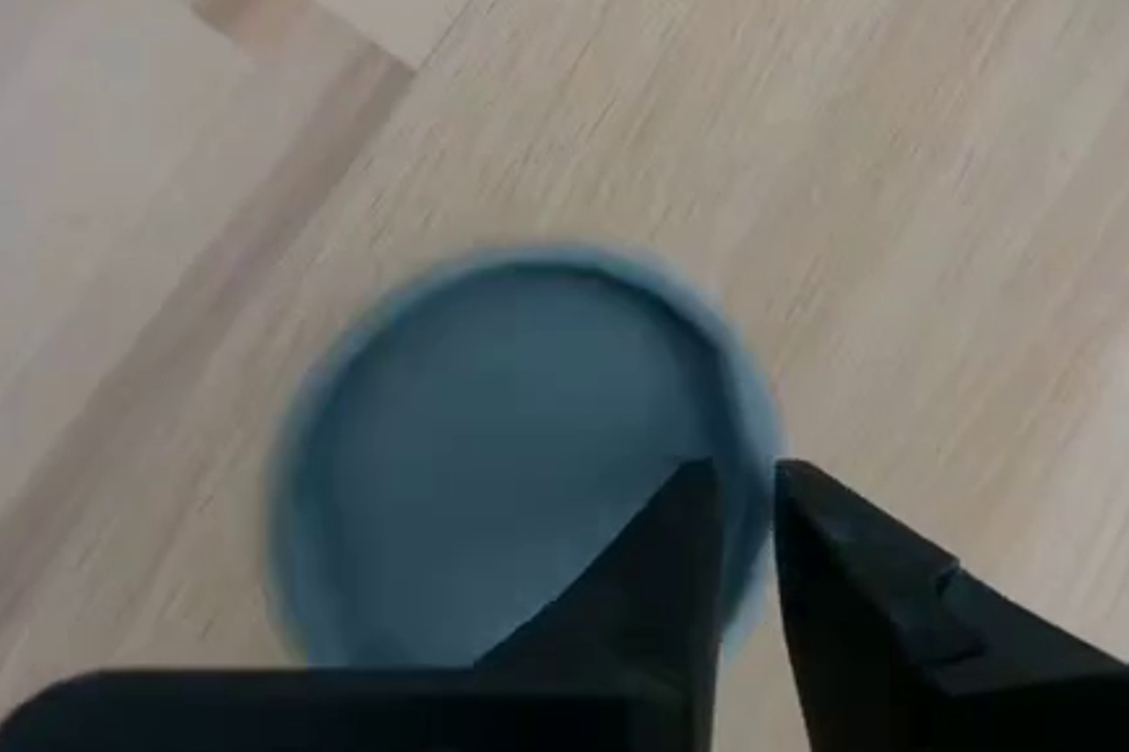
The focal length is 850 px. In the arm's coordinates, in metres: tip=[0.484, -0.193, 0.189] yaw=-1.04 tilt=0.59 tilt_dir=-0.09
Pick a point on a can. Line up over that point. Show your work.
Can: at (511, 435)
Going straight down, the gripper lands at: (656, 477)
Offset right in the picture: about -0.028 m
Offset up in the picture: about 0.007 m
Picture right, in the arm's axes = (cos(yaw), sin(yaw)) = (cos(-1.04), sin(-1.04)) = (0.506, -0.862)
Picture up, in the arm's axes = (-sin(yaw), cos(yaw)) = (0.862, 0.506)
Move = offset right * picture right + offset up * picture up = -0.028 * (0.506, -0.862) + 0.007 * (0.862, 0.506) = (-0.008, 0.028) m
Target = tip + move = (0.484, -0.193) + (-0.008, 0.028) = (0.476, -0.165) m
Length of the move = sqrt((-0.008)^2 + 0.028^2) = 0.029 m
Already lined up (within 0.02 m)? 0.029 >= 0.02, so no
